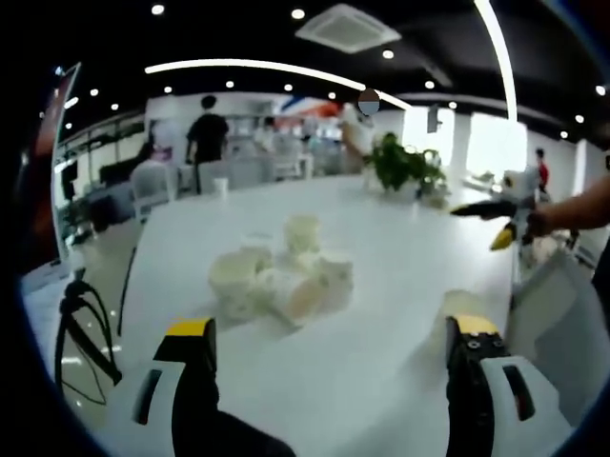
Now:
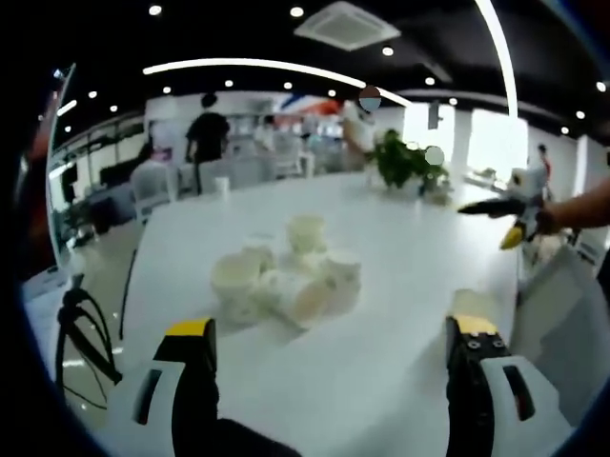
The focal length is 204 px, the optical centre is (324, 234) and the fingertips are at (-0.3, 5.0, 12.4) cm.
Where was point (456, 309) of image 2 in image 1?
[447, 308]
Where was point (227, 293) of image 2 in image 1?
[224, 291]
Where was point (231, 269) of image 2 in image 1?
[228, 268]
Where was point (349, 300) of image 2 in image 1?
[343, 298]
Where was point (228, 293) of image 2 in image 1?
[225, 291]
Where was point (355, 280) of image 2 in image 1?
[347, 278]
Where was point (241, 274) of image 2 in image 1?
[238, 272]
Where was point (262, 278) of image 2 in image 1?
[259, 276]
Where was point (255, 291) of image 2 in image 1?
[252, 289]
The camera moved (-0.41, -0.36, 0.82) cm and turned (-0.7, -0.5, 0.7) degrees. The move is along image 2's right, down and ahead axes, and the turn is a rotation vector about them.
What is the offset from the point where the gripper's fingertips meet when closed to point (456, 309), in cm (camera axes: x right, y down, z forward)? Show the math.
In image 1: (447, 308)
Lens distortion: too large to triangulate
Depth by eye ≈ 17.9 cm
Right of the camera ≈ 14.6 cm
Down from the camera ≈ 8.4 cm
From the fingertips = (right, down, depth) - fingertips = (14.6, 8.4, 17.9) - (-0.3, 5.0, 12.4) = (14.9, 3.4, 5.5) cm
Between the fingers? no
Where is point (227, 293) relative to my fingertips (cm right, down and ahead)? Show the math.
In image 1: (224, 291)
Lens distortion: too large to triangulate
Depth by eye ≈ 21.1 cm
Right of the camera ≈ -11.4 cm
Down from the camera ≈ 7.0 cm
From the fingertips = (right, down, depth) - fingertips = (-11.4, 7.0, 21.1) - (-0.3, 5.0, 12.4) = (-11.1, 2.0, 8.7) cm
Between the fingers? no
